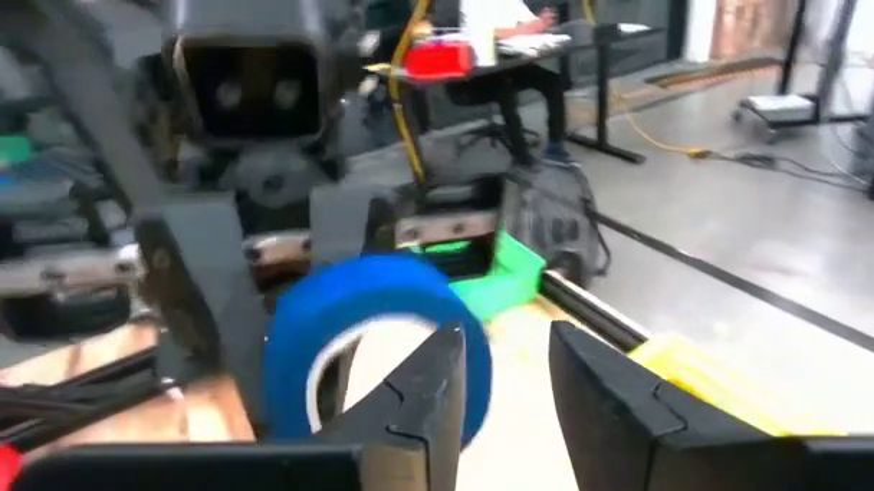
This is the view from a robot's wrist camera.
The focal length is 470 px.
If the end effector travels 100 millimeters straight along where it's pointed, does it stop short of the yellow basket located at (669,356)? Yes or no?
yes
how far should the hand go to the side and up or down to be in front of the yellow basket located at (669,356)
166 millimeters right / 169 millimeters down
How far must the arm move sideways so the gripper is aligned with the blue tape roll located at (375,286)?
34 millimeters left
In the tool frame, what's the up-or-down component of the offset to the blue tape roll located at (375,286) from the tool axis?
9 millimeters up
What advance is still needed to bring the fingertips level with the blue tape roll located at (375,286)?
9 millimeters
